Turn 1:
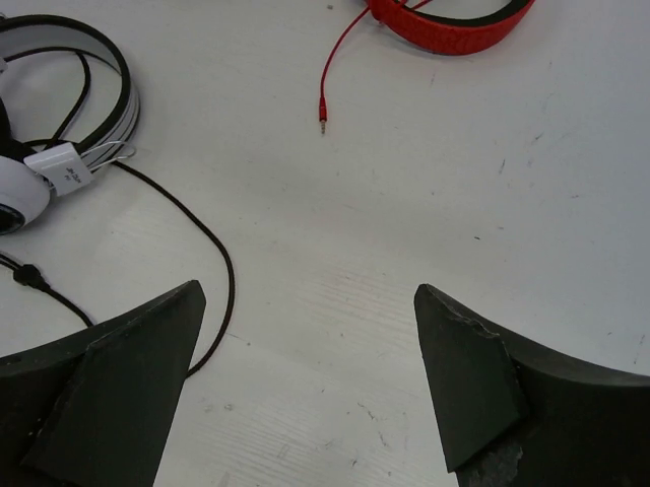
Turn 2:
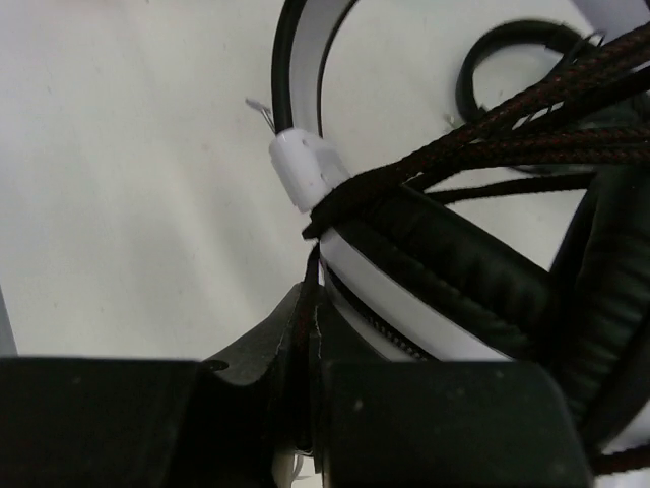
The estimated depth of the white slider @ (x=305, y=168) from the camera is 13.3 centimetres.
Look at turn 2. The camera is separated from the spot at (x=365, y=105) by 40.5 centimetres.
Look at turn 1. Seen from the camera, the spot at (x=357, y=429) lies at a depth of 28.8 centimetres.
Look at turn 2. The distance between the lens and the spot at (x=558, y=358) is 9.5 centimetres.
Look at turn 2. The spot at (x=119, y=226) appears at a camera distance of 34.6 centimetres.
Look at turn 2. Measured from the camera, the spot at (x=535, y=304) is 9.9 centimetres away.
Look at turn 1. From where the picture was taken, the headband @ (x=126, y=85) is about 33.8 centimetres away.
